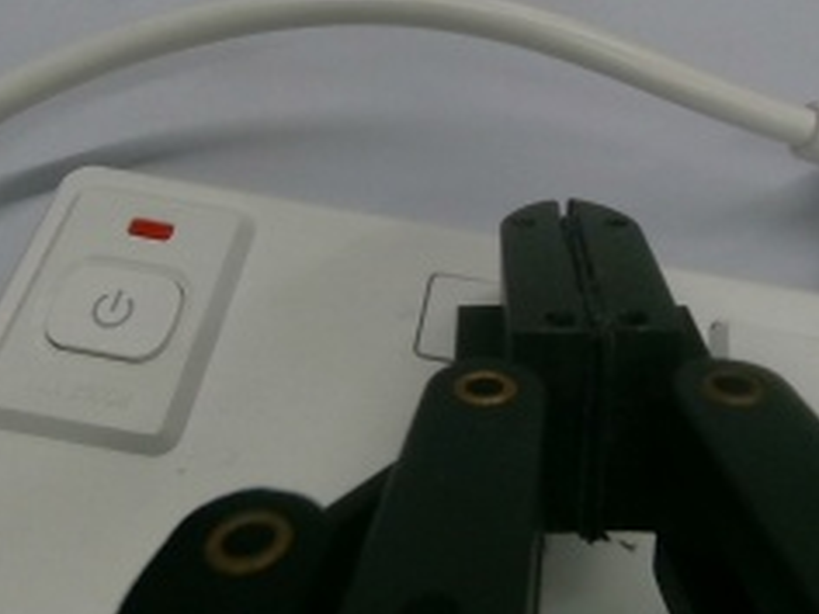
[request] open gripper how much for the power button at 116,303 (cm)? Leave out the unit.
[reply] 1.8
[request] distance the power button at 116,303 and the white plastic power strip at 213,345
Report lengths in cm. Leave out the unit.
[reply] 1.5
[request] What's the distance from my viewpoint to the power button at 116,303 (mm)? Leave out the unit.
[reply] 109
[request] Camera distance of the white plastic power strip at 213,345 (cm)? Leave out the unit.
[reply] 11.0
